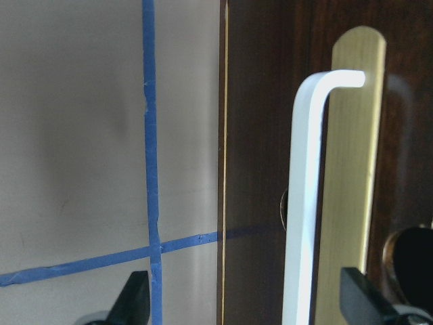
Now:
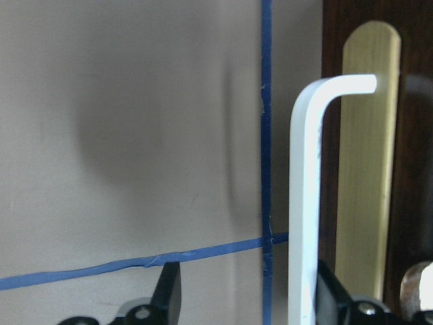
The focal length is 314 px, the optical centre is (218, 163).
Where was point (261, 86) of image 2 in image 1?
[144, 82]
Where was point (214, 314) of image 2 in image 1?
out of view
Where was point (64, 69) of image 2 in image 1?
out of view
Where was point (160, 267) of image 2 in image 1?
[22, 285]
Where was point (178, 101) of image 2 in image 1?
[40, 93]
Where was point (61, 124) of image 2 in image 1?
out of view
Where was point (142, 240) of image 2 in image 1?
out of view
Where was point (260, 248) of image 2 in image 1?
[147, 258]
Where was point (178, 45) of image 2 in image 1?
[39, 30]
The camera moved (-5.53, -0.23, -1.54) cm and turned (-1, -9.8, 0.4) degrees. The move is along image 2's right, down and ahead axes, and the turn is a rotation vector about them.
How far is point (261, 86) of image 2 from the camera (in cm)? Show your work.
Same point in image 1: (144, 82)
Lens distortion: small
With the camera's turn undone = (144, 82) rotated by (1, 9.8, -0.4) degrees = (198, 79)
Parallax in x = 198 − 261 = -63 px
Pixels from centre = 198 − 218 = -20 px
Depth = (focal length × move right − pixels from centre × move ahead) / parallax = (314 × (-5.53) − (-20) × (-1.54)) / (-63) = (-1736.42 − 30.8) / (-63) = -1767.22 / (-63) = 28.1 cm
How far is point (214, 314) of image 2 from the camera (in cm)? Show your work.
Same point in image 1: out of view, so can't triangulate
Estimated depth ≈ 30.3 cm
